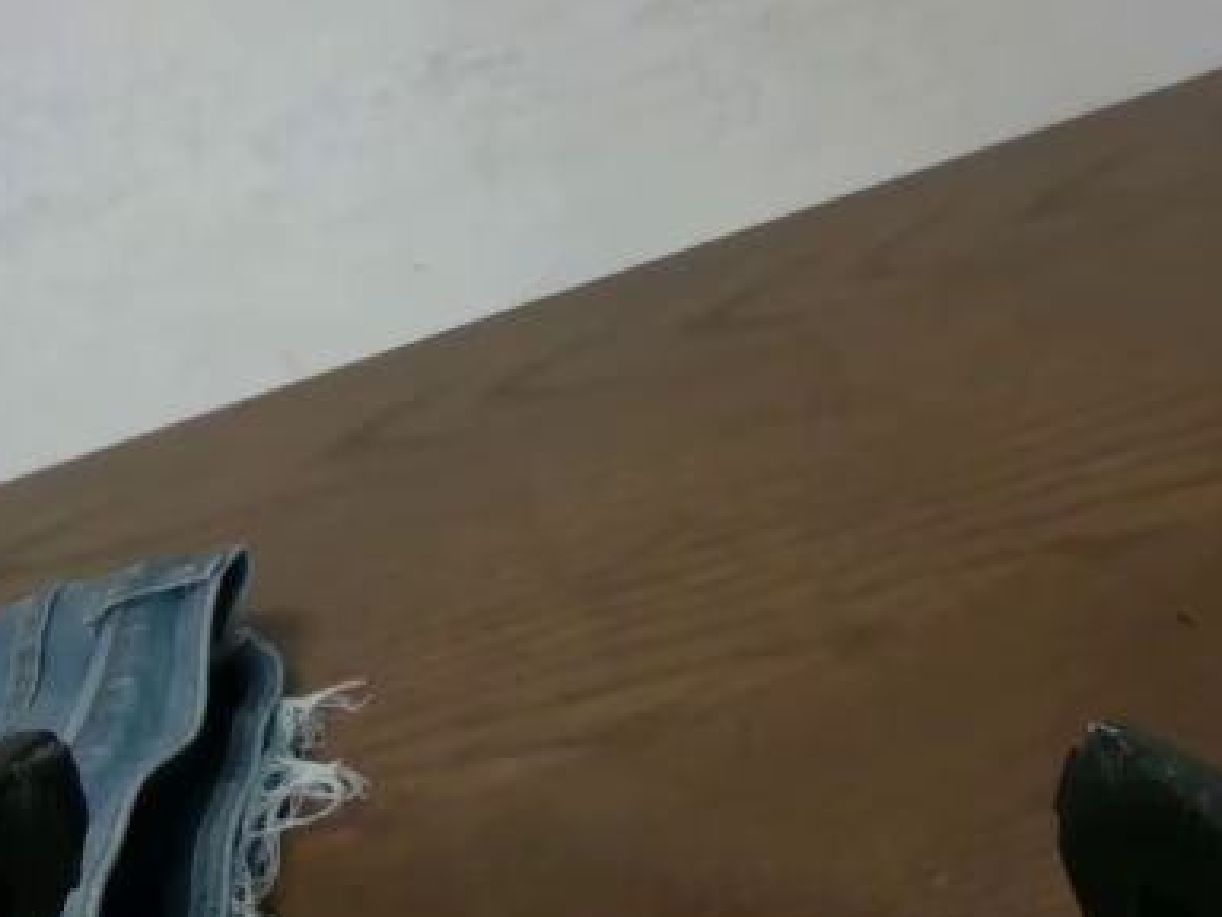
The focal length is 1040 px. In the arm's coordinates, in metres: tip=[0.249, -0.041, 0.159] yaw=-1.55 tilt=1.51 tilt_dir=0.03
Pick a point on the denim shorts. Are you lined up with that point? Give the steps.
Denim shorts: pixel (116, 663)
Spot straight below the gripper: below the picture
Gap right in the picture ≈ -0.170 m
Gap up in the picture ≈ 0.172 m
Picture right, in the arm's axes = (cos(yaw), sin(yaw)) = (cos(-1.55), sin(-1.55)) = (0.021, -1.000)
Picture up, in the arm's axes = (-sin(yaw), cos(yaw)) = (1.000, 0.021)
Move = gap right × picture right + gap up × picture up = -0.170 × (0.021, -1.000) + 0.172 × (1.000, 0.021) = (0.168, 0.174) m
Goal = tip + move = (0.249, -0.041) + (0.168, 0.174) = (0.417, 0.133) m
Distance to move = √(0.168² + 0.174²) = 0.242 m
Lined up (within 0.02 m)? 0.242 ≥ 0.02, so no
